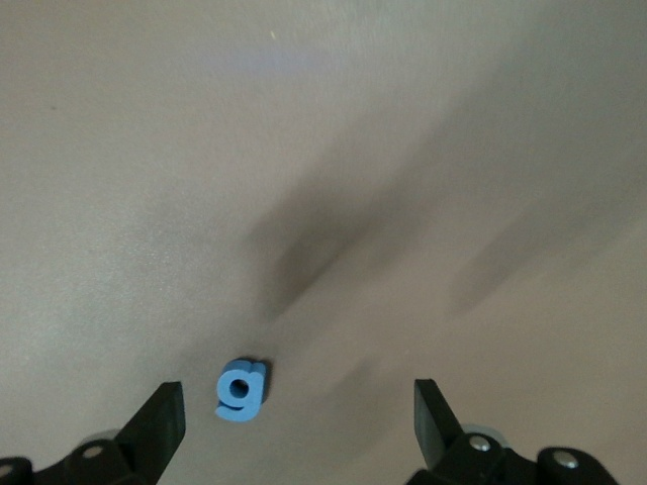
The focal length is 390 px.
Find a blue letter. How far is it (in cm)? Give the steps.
Position in the image: (241, 383)
Opposite edges: (216, 387), (263, 393)
Size in pixels = √((263 − 216)² + (393 − 387)²) = 47 px
Real size ≈ 2.5 cm
Depth = focal length × real size ÷ size in pixels = 390 × 2.5 ÷ 47 = 20.7 cm
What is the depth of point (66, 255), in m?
0.187
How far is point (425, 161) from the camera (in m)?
0.175
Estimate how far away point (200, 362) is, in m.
0.205
